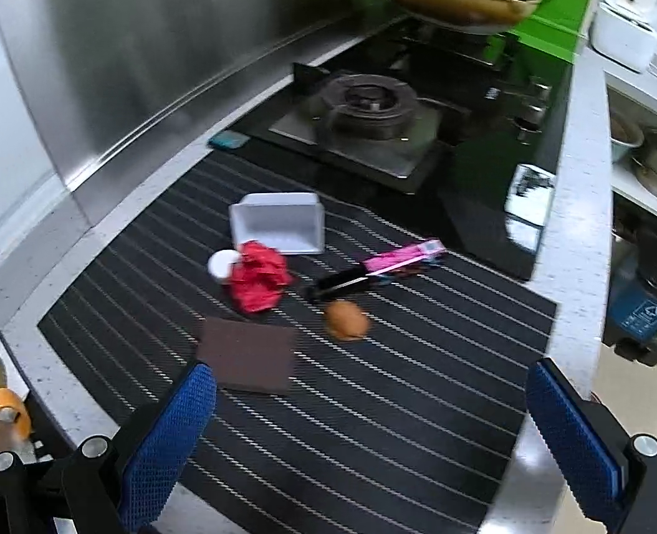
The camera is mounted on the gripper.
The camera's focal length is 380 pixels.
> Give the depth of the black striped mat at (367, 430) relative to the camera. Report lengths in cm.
26.7 cm
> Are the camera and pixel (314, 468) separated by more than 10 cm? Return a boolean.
true
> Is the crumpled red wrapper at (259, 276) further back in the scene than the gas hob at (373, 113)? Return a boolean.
false
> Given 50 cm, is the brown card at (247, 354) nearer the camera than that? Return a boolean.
true
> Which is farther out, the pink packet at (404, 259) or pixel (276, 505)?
the pink packet at (404, 259)
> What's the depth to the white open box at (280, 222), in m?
0.352 m
